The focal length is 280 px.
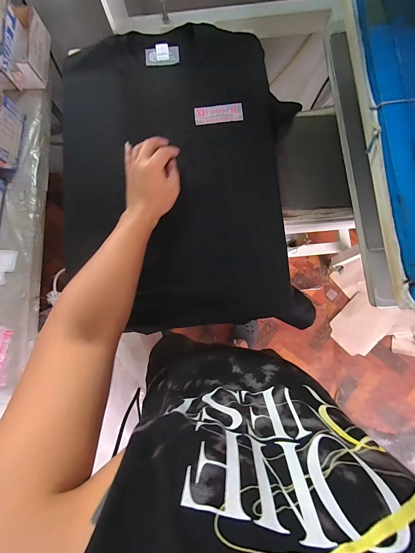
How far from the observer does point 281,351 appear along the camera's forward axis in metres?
1.274

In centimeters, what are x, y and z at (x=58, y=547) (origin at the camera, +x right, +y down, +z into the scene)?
(-7.8, 14.1, 14.3)

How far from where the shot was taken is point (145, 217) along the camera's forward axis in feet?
1.428

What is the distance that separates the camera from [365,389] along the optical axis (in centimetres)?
126.6

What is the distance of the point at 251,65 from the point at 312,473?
0.664 metres

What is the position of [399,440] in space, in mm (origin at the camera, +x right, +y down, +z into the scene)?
(855, 729, 1225)

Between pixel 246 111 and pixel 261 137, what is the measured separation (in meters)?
0.063

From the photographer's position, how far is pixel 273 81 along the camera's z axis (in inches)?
39.71

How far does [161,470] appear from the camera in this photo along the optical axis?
19.1cm

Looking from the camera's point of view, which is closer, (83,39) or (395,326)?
(83,39)

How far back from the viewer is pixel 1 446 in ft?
0.652

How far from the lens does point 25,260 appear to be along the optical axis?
64.1 centimetres

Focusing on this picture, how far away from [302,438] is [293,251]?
921 mm

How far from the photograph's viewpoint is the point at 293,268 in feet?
4.339

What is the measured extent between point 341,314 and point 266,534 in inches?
49.78

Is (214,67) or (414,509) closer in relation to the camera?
(414,509)

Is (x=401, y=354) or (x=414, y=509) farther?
(x=401, y=354)

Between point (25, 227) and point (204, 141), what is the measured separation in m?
0.472

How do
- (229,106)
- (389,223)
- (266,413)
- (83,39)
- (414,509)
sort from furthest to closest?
(83,39), (229,106), (389,223), (266,413), (414,509)

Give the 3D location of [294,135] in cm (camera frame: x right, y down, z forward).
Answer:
(19.6, -31.8, 61.9)

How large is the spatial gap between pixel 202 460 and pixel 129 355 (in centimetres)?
62.3

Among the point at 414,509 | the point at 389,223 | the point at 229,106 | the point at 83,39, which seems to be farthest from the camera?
the point at 83,39

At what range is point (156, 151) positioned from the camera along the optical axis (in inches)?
17.84
